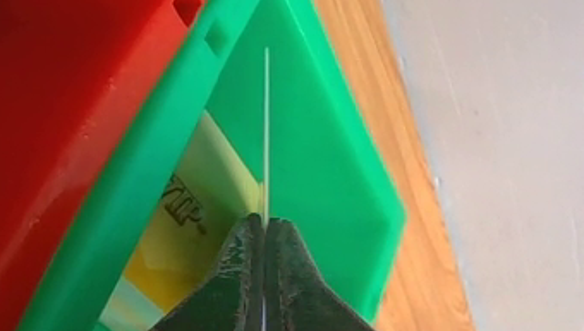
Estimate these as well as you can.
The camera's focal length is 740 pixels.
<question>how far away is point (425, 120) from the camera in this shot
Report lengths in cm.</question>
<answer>46.3</answer>
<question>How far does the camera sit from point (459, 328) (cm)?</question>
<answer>56.9</answer>
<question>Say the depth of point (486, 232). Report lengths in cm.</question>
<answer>52.0</answer>
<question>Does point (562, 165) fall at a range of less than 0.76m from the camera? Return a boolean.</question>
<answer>true</answer>
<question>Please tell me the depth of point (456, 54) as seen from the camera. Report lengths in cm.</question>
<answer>41.7</answer>
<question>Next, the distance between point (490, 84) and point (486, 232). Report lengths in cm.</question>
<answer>13.5</answer>
